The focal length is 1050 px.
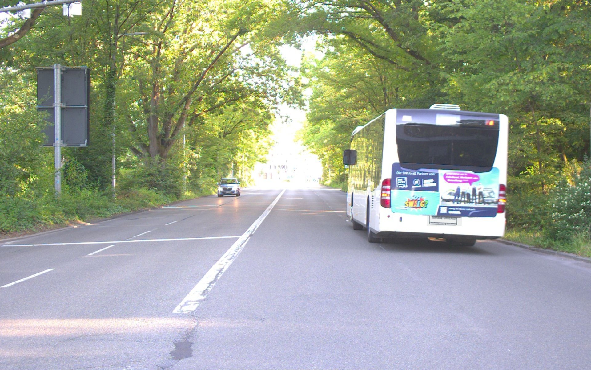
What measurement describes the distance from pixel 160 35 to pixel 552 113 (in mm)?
37286

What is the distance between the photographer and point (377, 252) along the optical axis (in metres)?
21.0

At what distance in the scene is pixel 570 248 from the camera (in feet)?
71.9

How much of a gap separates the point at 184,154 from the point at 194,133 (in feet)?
5.21

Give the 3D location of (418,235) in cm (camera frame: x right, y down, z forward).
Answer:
(247, 106, 2081)

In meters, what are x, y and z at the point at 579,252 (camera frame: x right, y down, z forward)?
(5.77, 1.42, 21.26)

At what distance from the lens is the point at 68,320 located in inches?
449

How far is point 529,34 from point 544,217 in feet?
15.4

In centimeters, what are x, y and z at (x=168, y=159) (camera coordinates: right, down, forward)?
(-796, -137, 6701)

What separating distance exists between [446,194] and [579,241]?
10.6 feet

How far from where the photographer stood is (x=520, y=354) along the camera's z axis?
30.5ft

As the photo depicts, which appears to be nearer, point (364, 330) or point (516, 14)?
point (364, 330)

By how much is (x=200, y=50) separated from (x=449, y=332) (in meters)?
59.5

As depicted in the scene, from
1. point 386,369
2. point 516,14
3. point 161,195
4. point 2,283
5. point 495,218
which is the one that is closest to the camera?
point 386,369

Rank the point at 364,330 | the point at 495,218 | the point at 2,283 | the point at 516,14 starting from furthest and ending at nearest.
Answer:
1. the point at 516,14
2. the point at 495,218
3. the point at 2,283
4. the point at 364,330

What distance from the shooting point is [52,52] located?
47.3 m

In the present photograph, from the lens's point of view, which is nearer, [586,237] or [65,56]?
[586,237]

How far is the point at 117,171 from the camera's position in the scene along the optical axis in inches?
1844

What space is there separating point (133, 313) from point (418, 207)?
31.6 ft

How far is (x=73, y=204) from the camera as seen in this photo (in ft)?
121

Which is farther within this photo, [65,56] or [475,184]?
[65,56]

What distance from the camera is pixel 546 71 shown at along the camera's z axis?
26.3 meters

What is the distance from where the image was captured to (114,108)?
1947 inches
